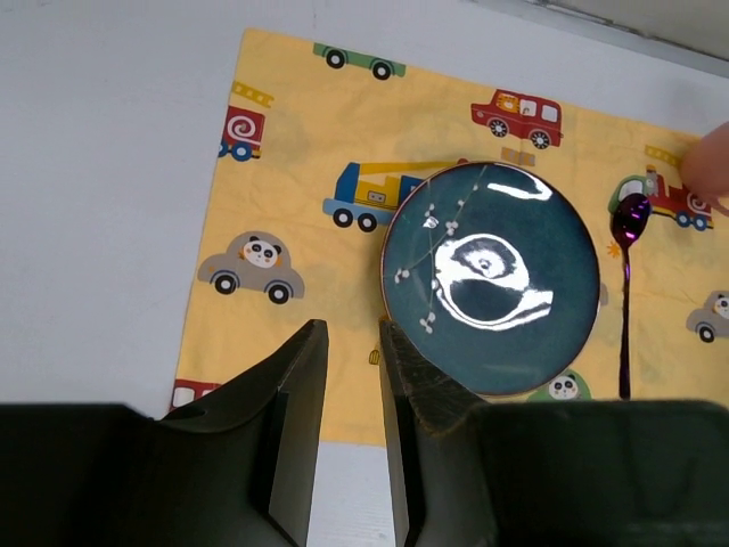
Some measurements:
Could you estimate how far the spot at (x=283, y=189) is from the camera, in centimeters? 40.1
Am I right that the spot at (x=8, y=272) is closer to the camera than the spot at (x=483, y=92), or not? yep
Compute the depth of the spot at (x=484, y=484) in camera coordinates. Report lengths in centimeters. 3.6
Depth to the spot at (x=488, y=57), please. Report lengths in centimeters. 45.7
